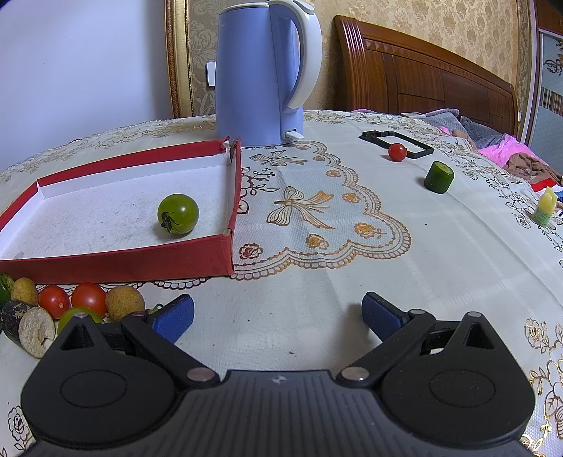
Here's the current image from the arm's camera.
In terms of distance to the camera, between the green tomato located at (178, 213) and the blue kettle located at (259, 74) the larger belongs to the blue kettle.
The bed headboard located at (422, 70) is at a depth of 35.8 inches.
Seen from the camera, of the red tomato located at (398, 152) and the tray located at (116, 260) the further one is the red tomato.
